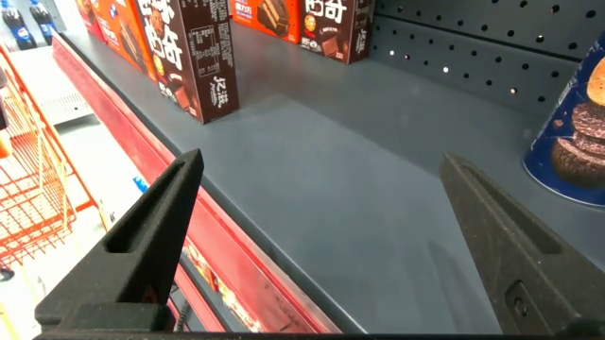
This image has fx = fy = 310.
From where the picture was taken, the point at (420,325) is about 6.5 in away.
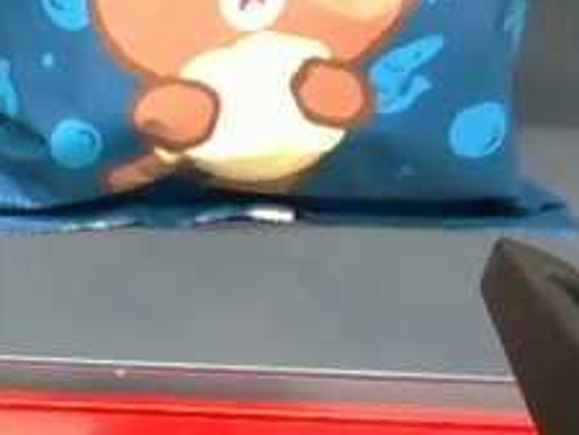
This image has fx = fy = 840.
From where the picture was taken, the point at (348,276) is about 9.7 in away.
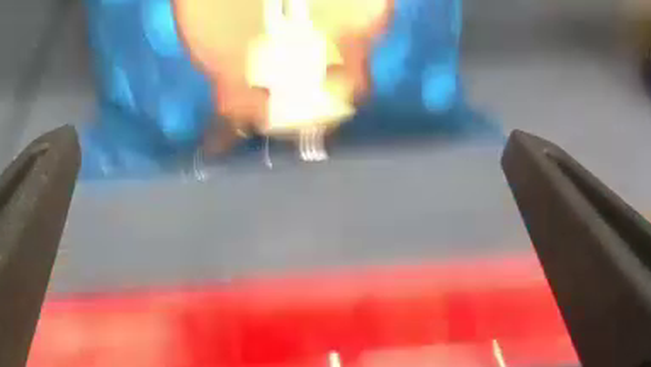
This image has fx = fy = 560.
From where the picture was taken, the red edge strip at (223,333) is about 8.3 in away.
